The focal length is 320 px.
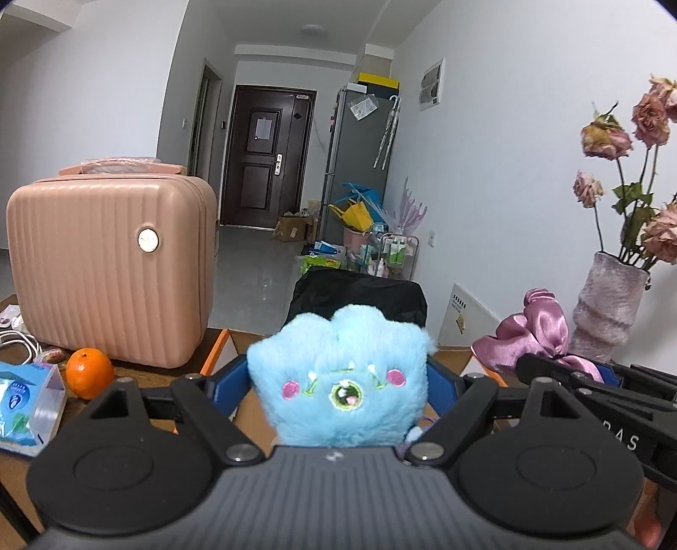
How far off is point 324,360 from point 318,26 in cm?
393.1

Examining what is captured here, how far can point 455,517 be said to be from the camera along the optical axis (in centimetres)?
3.9

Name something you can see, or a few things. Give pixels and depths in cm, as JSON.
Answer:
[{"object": "blue plush toy", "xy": [339, 381], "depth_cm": 11.7}]

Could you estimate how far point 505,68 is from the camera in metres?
1.019

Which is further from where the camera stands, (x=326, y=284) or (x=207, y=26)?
(x=207, y=26)

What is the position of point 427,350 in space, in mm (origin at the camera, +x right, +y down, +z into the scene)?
(41, 31, 137)

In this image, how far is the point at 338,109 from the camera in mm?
2558

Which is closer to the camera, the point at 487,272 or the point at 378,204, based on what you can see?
the point at 487,272

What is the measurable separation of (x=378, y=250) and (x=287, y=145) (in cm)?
297.9

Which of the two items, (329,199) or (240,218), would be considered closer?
(329,199)

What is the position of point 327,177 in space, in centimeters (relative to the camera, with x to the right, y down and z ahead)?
(-7.9, -97.6, 280.7)

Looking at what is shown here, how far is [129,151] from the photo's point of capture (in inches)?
79.71

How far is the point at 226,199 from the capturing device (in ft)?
14.354

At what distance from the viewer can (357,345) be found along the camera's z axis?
12.6cm

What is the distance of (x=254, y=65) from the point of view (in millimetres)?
3654

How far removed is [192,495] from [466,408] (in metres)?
0.071

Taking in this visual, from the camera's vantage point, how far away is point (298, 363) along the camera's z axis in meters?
0.121

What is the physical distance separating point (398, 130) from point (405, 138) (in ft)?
0.790
